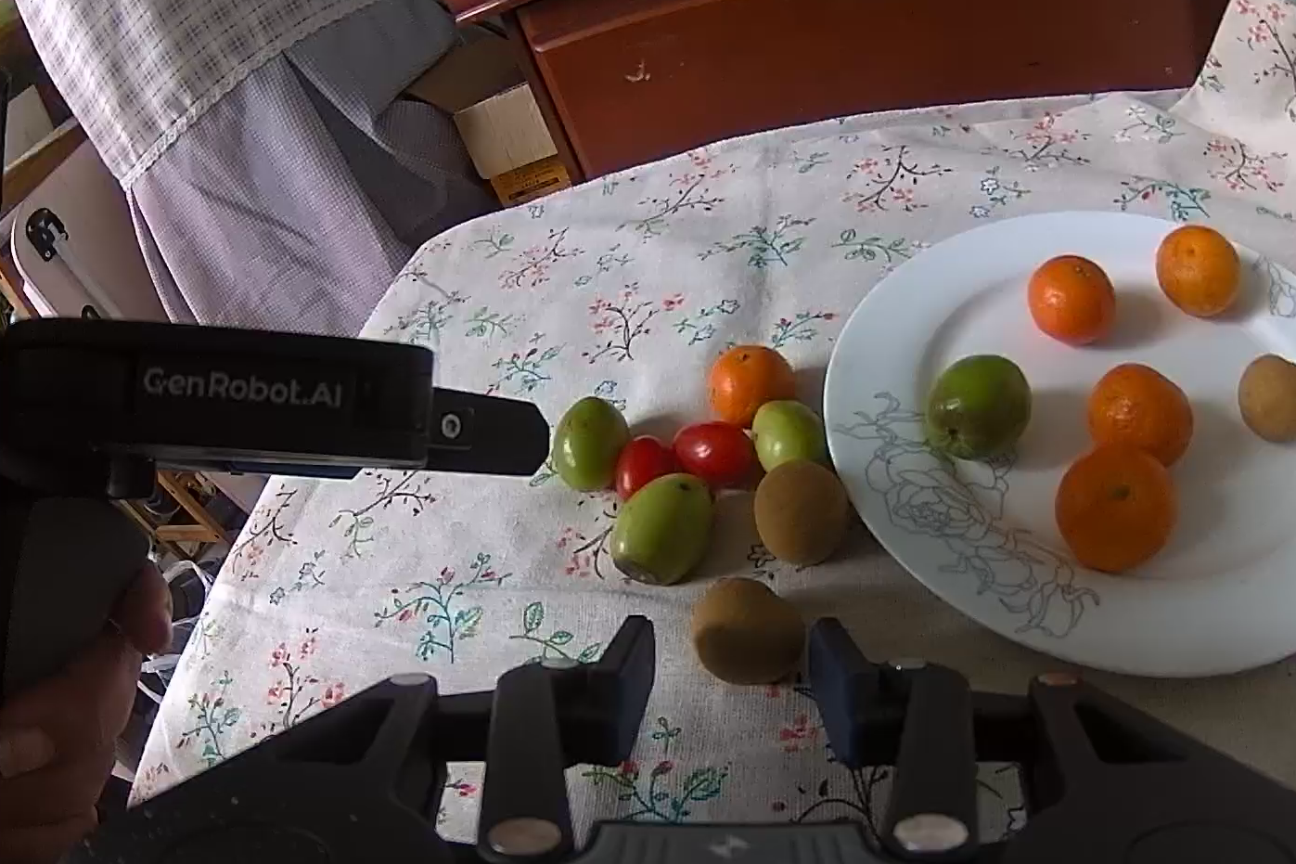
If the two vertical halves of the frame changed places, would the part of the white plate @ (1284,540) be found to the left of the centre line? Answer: yes
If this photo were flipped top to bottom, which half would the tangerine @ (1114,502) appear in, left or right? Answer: right
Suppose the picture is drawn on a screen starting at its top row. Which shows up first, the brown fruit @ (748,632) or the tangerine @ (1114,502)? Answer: the tangerine
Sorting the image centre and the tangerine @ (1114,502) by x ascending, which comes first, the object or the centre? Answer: the centre
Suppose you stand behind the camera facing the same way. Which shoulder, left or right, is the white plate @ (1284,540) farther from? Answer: left
